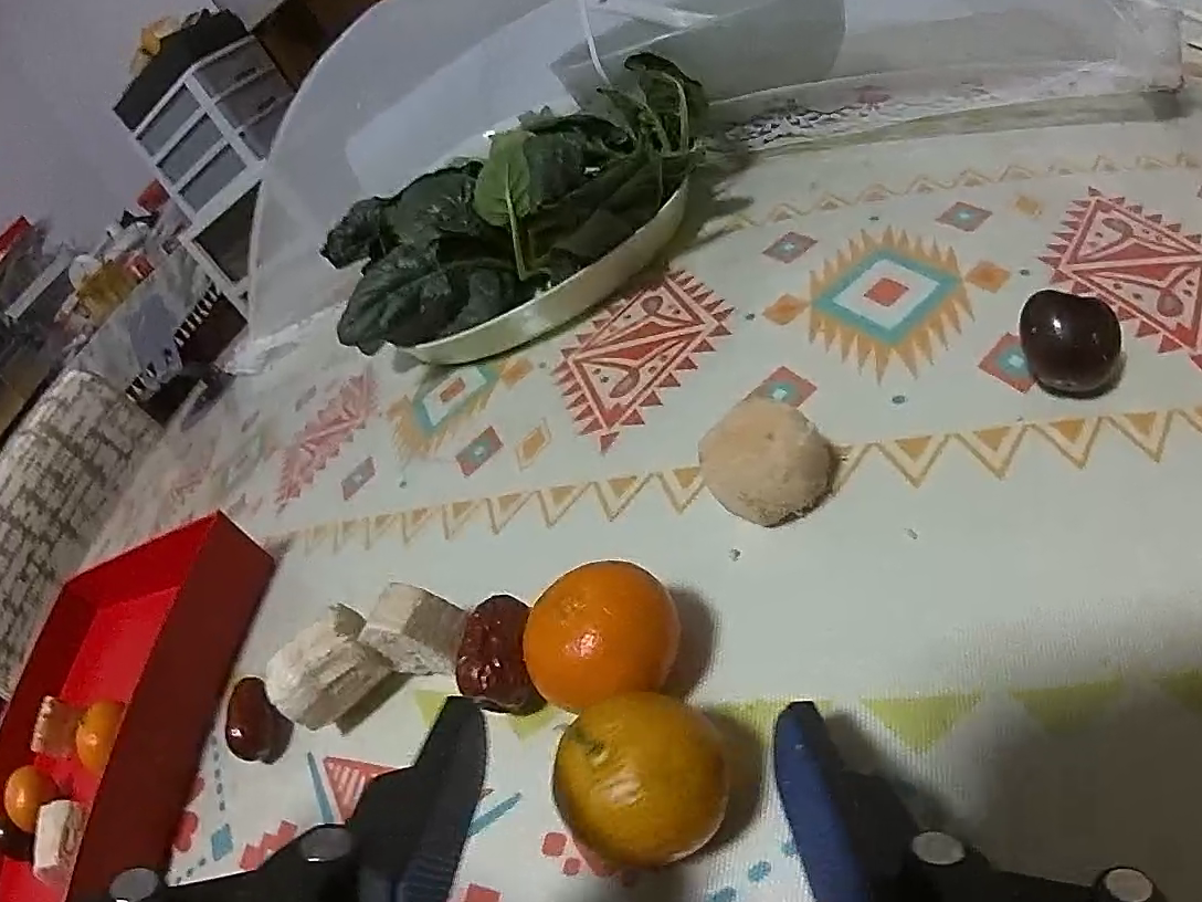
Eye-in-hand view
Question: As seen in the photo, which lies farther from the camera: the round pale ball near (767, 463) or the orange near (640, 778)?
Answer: The round pale ball.

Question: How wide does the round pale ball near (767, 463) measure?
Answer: 3.2 cm.

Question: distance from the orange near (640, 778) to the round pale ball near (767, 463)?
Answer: 7.9 cm.

